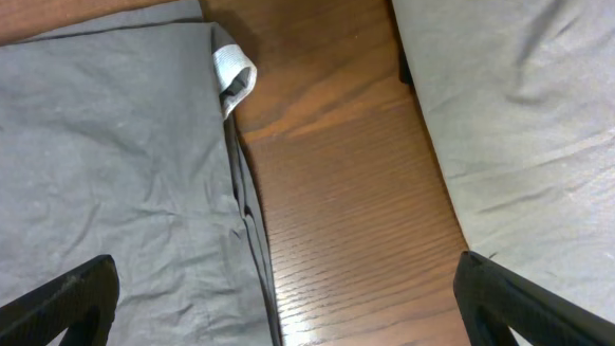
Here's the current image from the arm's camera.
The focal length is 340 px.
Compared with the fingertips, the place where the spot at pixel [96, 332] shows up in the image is lower.
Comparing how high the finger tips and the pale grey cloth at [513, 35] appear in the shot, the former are lower.
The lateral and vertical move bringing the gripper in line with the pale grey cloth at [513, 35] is 152mm to the right and 50mm up.
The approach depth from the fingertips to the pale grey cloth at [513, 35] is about 169mm.
